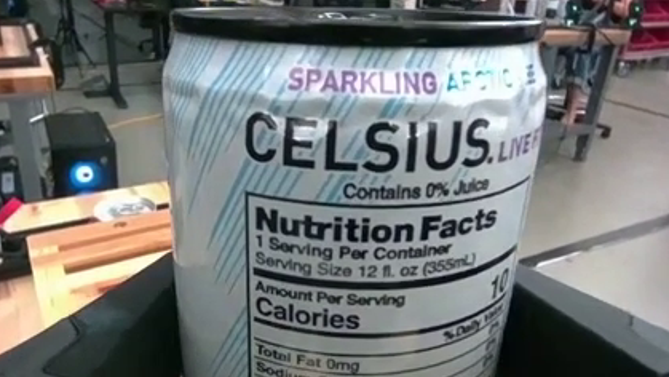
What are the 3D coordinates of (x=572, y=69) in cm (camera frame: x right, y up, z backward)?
(145.9, 73.3, -329.6)

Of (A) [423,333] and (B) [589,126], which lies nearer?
(A) [423,333]

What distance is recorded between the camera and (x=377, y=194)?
0.211 ft

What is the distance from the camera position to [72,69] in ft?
14.169

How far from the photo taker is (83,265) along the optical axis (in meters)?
0.292

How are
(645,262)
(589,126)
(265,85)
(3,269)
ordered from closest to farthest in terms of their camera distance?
(265,85)
(3,269)
(645,262)
(589,126)

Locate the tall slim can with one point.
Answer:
[356,242]

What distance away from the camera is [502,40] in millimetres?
67

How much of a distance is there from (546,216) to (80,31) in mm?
3817

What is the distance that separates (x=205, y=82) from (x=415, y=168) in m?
0.029

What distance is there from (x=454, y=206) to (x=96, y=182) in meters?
2.126

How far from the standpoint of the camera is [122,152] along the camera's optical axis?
10.392 ft

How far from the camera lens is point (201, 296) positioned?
0.246 feet

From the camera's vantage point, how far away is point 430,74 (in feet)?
0.205

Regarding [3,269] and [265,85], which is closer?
[265,85]

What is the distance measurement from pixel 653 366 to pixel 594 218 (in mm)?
2985

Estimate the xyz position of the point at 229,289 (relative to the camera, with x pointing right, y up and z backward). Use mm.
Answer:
(-15, -14, -72)

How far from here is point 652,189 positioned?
3157mm
